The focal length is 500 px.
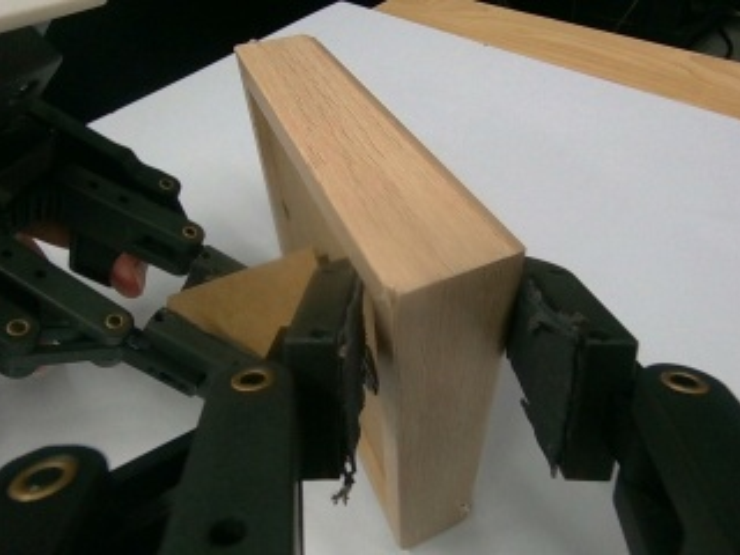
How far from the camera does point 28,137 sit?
0.529ft

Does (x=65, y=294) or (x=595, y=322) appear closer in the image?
(x=595, y=322)

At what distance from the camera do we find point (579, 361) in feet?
0.231

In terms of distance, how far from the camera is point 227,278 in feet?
0.551

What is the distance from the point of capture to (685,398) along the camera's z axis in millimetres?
62

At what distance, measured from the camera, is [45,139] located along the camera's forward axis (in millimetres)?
164

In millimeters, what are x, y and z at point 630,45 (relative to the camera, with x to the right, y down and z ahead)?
(201, -179, 378)

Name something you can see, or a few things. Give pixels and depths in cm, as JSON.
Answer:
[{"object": "stand leg", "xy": [246, 304], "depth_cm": 16.4}]

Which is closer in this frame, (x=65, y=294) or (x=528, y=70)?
(x=65, y=294)

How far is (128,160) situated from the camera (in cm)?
17.9

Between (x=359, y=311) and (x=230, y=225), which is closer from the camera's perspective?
(x=359, y=311)

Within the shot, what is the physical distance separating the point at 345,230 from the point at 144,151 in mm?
349

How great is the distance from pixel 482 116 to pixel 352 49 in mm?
168

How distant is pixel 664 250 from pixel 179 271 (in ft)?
0.670

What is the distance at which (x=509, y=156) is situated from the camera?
0.948 feet

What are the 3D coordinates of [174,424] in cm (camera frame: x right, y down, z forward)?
(-8.3, 6.2, 21.5)

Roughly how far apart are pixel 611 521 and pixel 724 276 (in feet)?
0.385

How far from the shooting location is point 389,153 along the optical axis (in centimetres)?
10.6
